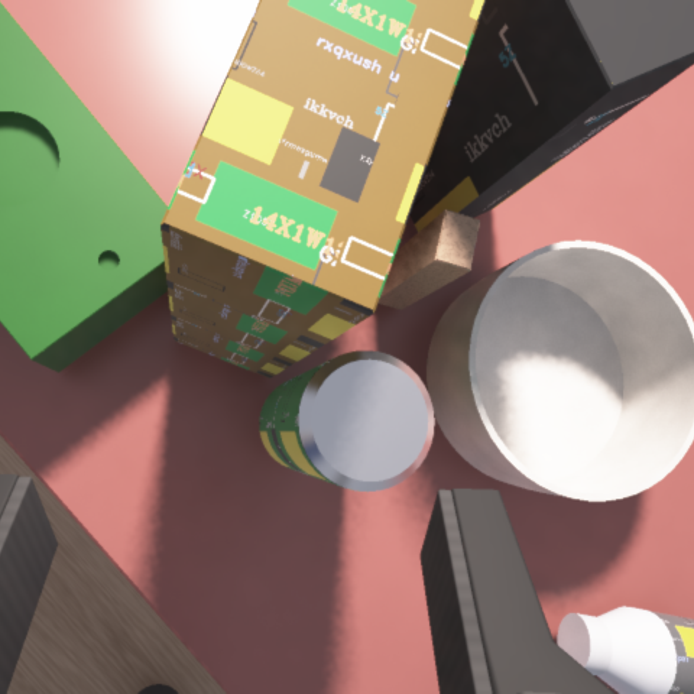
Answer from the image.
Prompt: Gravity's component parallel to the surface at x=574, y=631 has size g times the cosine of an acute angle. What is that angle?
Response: 0°

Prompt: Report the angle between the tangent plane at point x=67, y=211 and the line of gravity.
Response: 90°

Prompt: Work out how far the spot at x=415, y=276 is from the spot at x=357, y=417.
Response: 110mm

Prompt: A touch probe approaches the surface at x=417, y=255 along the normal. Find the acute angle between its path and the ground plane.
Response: 0°

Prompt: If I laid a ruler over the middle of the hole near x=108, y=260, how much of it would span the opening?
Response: 10mm

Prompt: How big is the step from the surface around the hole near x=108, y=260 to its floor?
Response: 4mm

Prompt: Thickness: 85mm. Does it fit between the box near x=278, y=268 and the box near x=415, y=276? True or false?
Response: false

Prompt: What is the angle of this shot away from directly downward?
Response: 16°

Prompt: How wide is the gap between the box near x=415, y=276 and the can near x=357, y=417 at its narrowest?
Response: 58mm

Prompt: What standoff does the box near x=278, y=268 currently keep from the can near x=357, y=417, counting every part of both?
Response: 6mm

